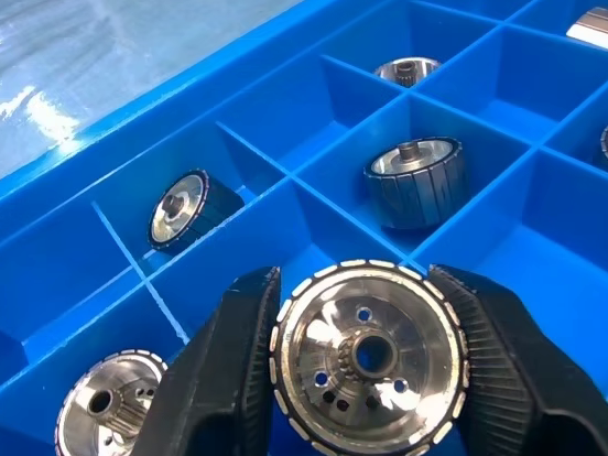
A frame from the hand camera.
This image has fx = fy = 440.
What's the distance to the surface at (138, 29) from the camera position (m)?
0.380
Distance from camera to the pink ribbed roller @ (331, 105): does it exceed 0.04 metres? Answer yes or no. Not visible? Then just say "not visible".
not visible
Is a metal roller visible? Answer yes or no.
Yes
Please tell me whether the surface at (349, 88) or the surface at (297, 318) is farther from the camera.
surface at (349, 88)
